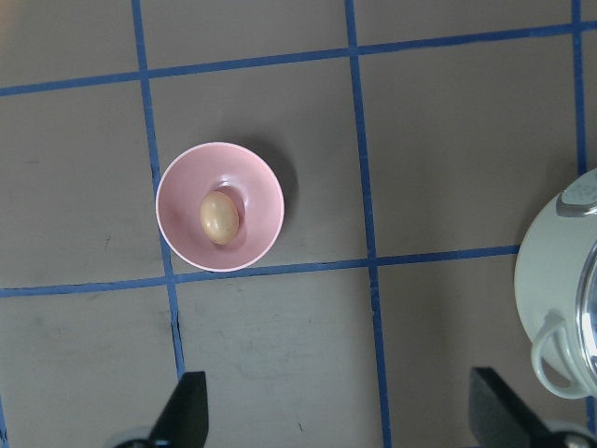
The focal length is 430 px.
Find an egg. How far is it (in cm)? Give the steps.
Position in the image: (219, 217)
Endpoints: (219, 192), (219, 245)
Size in the image = 245 - 192 = 53 px
True size ≈ 5.8 cm
Distance from the camera = focal length × true size / size in the image = 430 × 5.8 / 53 = 47.1 cm
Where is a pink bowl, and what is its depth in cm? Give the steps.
Position in the image: (261, 178)
Endpoints: (220, 142), (220, 272)
Size in the image = 272 - 142 = 130 px
True size ≈ 13.6 cm
Distance from the camera = focal length × true size / size in the image = 430 × 13.6 / 130 = 45.0 cm
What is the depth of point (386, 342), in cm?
51.2
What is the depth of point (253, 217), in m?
0.50
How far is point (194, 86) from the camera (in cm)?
49.4
